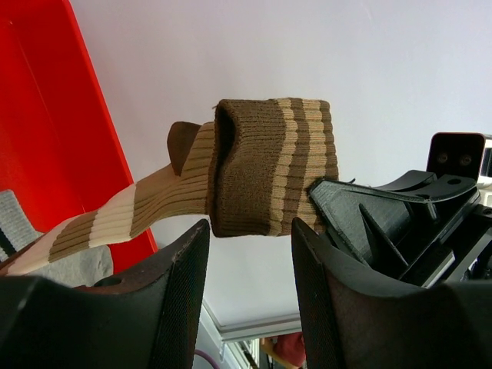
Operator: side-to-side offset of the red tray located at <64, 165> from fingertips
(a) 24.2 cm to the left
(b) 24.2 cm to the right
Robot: a
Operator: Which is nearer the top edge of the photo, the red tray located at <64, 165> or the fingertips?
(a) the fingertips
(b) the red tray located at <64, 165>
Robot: b
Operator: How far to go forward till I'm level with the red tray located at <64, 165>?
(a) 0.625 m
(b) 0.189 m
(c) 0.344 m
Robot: b
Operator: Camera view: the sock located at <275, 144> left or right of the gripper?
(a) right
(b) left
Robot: a
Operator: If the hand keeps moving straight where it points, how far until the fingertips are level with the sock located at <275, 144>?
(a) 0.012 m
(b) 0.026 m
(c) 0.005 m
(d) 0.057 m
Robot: b
